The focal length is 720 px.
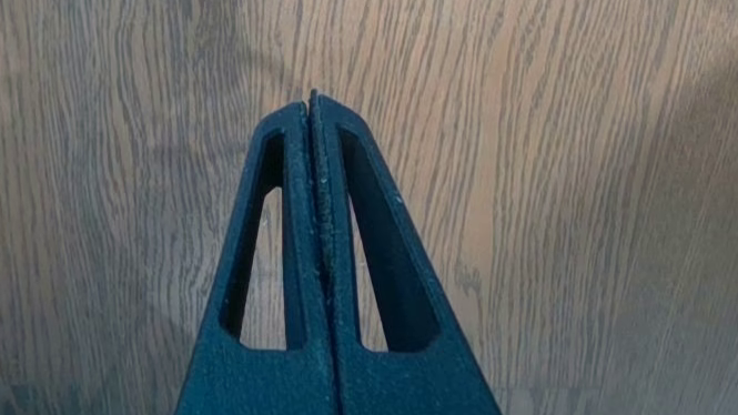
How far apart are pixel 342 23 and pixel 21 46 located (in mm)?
189

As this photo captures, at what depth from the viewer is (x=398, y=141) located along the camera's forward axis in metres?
0.449

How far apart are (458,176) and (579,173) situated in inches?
3.09

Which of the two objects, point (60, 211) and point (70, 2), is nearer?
point (70, 2)

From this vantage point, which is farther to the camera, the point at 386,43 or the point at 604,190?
the point at 604,190

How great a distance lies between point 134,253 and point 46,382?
0.124 metres

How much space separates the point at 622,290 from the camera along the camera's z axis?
0.526 meters

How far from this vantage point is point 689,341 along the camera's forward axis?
55.7cm

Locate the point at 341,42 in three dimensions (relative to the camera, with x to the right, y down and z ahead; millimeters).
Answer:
(-18, -97, 416)

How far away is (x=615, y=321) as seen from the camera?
537 mm

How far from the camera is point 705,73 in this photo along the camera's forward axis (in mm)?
469

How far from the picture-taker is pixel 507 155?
468 millimetres

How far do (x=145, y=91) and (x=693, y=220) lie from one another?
368mm

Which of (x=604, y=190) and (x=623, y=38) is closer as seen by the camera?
(x=623, y=38)

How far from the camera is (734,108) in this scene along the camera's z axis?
1.581ft

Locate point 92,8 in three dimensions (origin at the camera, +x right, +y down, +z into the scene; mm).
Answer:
(-159, -114, 383)

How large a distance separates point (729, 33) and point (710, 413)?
29.2 centimetres

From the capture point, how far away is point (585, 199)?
491 millimetres

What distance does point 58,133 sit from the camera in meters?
0.410

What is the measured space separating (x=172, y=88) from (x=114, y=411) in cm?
24.6

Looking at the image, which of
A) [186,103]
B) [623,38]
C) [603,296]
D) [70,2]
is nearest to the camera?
[70,2]

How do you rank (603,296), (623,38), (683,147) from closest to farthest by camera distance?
(623,38) < (683,147) < (603,296)

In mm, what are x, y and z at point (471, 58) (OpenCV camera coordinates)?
(59, -90, 435)
